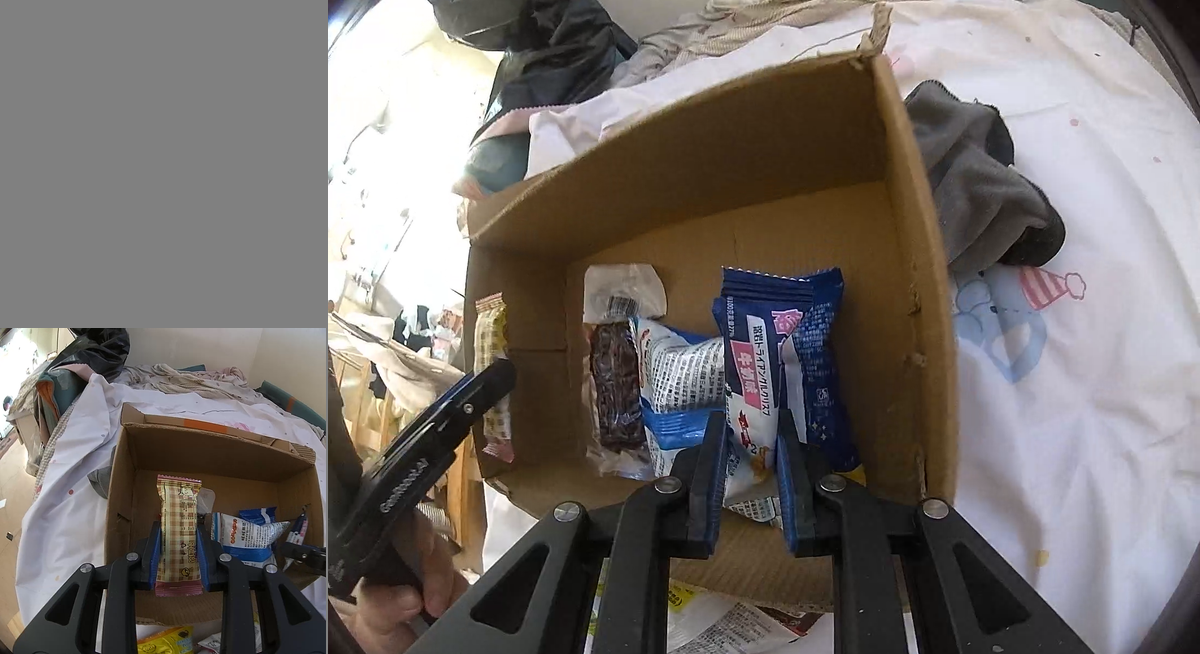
Operator: Under 5 cm from the camera, the tan plaid snack packet at (179, 528)?
Robot: No
Operator: What is the direct line distance between the white-and-blue bag at (247, 536) and the open cardboard box at (217, 443)?
Robot: 11.7 cm
Operator: Tell me the distance from the viewpoint to the white bedsheet at (76, 488).
Robot: 26.7 cm
Operator: Which of the white-and-blue bag at (247, 536) or the surface at (266, 390) is the shorter distance from the camera?
Robot: The white-and-blue bag at (247, 536)
Operator: Does the surface at (103, 440) fall at a range of less than 50 cm from the camera?
Robot: Yes
Operator: Find out if the open cardboard box at (217, 443) is farther than 8 cm from the camera
Robot: Yes
Operator: Which is nearer in depth, the surface at (131, 488) or the surface at (222, 387)?
Robot: The surface at (131, 488)
Operator: Please report the distance between the lens and the surface at (214, 431).
Robot: 30.8 cm
